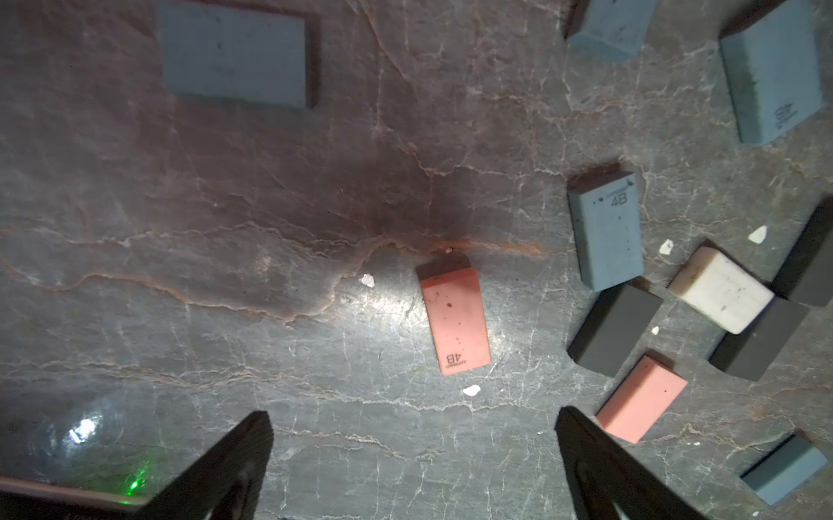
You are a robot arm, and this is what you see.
Which direction in the camera image, right or left, would you advise sending the gripper so it ends up nearer the pale blue eraser seen at [608, 26]?
[a] left
[b] right
b
With focus locked on the pale blue eraser seen at [608, 26], does the pink eraser seen at [652, 385] sit in front of the focus or behind the focus?
[a] in front of the focus
[b] behind the focus
b
